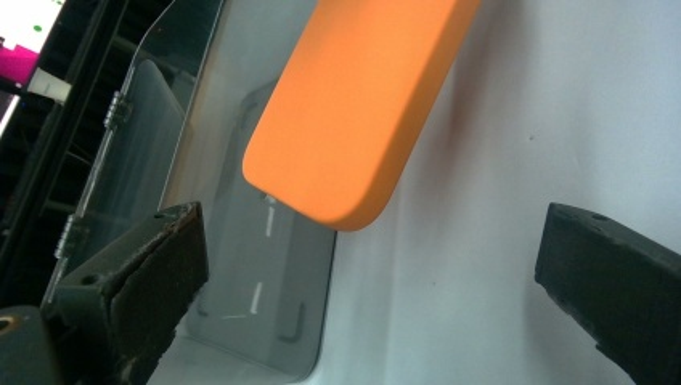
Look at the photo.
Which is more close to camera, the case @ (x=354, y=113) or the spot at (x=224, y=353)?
The case @ (x=354, y=113)

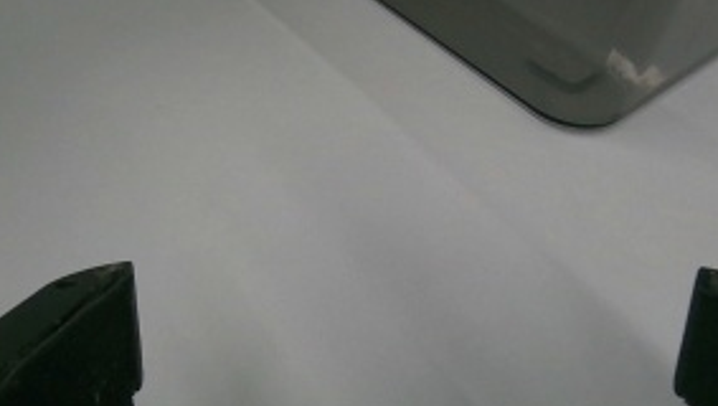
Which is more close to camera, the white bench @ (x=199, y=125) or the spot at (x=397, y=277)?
The spot at (x=397, y=277)

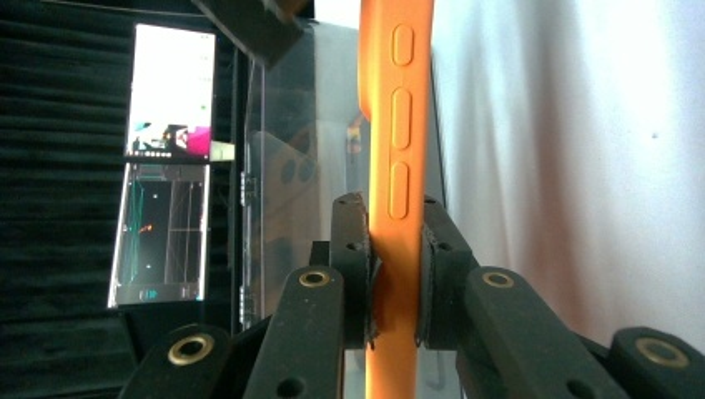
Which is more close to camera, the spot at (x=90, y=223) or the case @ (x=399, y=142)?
The case @ (x=399, y=142)

